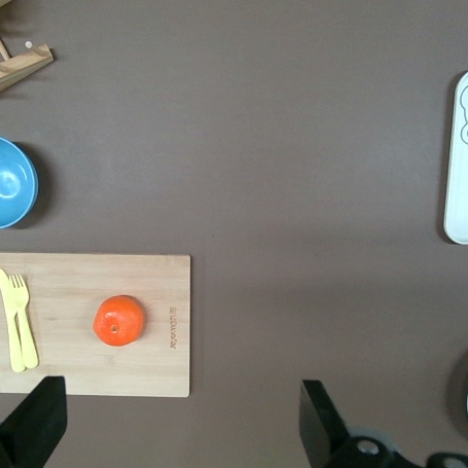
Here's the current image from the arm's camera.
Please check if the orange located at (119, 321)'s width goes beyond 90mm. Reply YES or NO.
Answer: NO
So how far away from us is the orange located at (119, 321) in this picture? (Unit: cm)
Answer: about 58.4cm
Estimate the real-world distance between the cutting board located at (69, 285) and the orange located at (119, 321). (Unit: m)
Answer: about 0.115m
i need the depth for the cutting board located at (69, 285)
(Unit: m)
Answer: about 0.633m
